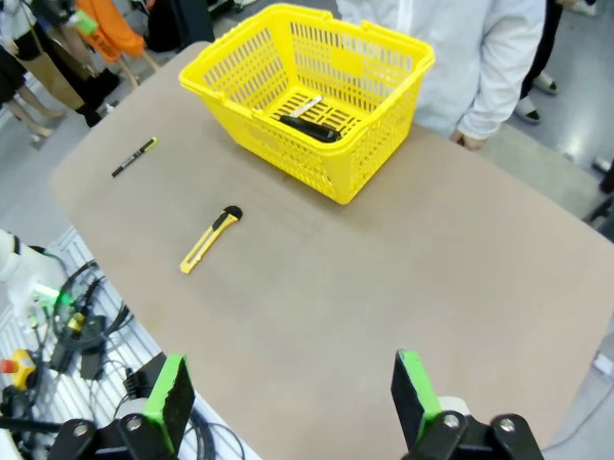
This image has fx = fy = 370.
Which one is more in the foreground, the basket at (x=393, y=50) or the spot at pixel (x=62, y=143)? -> the basket at (x=393, y=50)
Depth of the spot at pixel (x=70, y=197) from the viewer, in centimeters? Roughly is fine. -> ~77 centimeters
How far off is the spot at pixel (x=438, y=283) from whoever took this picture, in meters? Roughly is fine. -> ~0.51 meters
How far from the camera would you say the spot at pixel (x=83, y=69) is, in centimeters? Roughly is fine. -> ~224 centimeters
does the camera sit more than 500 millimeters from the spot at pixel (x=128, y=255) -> yes
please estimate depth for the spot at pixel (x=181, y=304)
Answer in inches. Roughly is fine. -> ~23 inches
